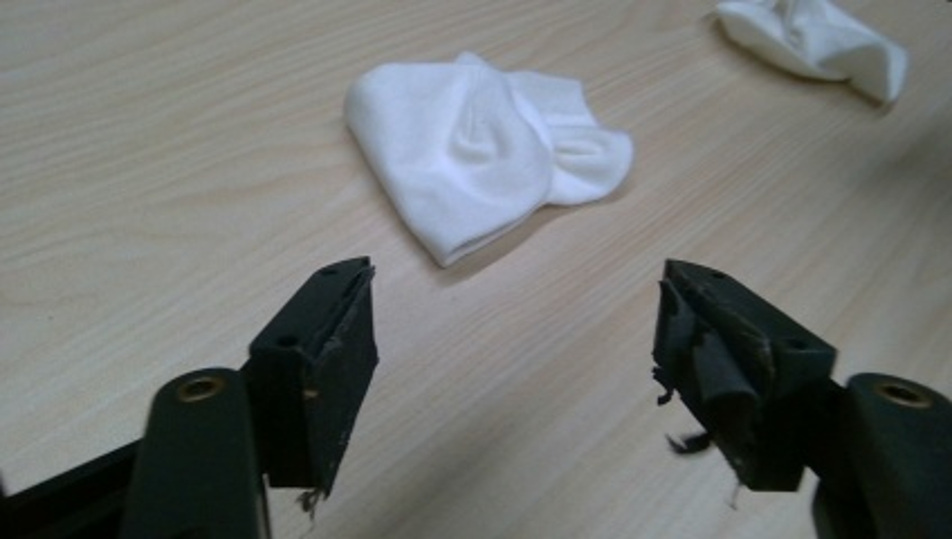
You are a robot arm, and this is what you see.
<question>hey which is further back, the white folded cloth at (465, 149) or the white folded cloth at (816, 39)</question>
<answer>The white folded cloth at (816, 39)</answer>
